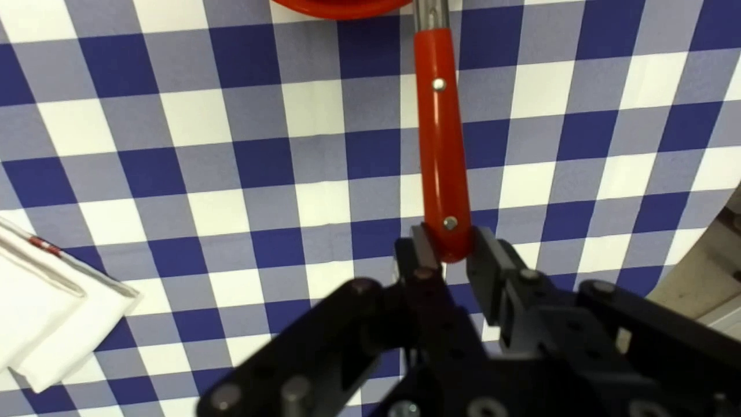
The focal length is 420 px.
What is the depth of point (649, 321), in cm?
10.8
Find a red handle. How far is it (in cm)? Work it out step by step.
Location: (441, 136)
Opposite edges: (434, 29), (450, 261)
Span in pixels = sqrt((450 - 434)**2 + (261 - 29)**2) = 233 px
Physical span ~ 8.9 cm
Distance = focal length * physical span / span in pixels = 420 * 8.9 / 233 = 16.0 cm
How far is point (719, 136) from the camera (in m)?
0.354
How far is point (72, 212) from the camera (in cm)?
34.3
